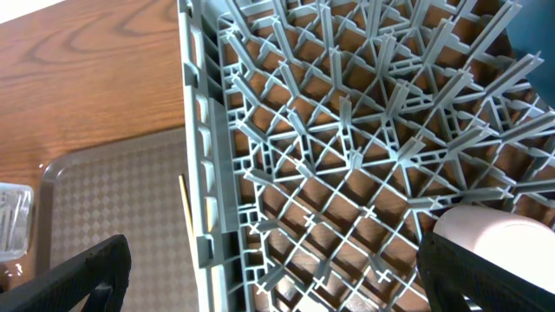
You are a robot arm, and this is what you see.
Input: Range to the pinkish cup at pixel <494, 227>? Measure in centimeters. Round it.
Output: approx. 20 centimeters
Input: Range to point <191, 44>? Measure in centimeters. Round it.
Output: approx. 32 centimeters
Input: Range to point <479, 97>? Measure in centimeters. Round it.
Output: approx. 31 centimeters
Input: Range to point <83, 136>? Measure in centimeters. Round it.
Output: approx. 45 centimeters
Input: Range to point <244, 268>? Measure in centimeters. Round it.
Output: approx. 33 centimeters
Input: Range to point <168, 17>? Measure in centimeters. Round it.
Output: approx. 46 centimeters
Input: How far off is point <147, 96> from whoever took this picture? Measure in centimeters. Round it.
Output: approx. 44 centimeters
